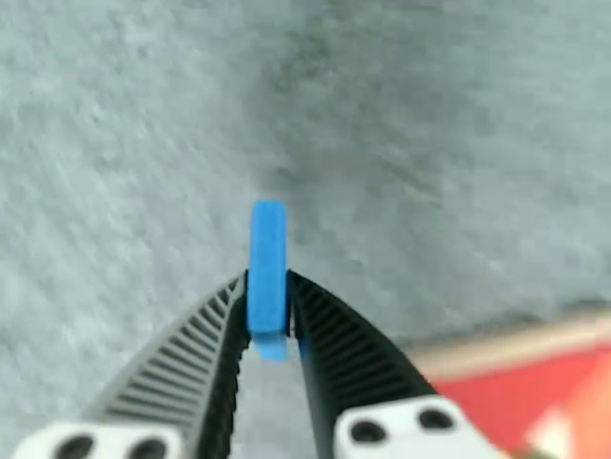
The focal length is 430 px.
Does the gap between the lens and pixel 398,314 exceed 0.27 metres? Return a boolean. false
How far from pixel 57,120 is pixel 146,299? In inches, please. approximately 2.8 inches
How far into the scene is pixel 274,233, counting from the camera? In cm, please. approximately 11.2 centimetres
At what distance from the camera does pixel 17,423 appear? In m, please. approximately 0.183 metres
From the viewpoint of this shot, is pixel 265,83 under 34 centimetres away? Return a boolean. true
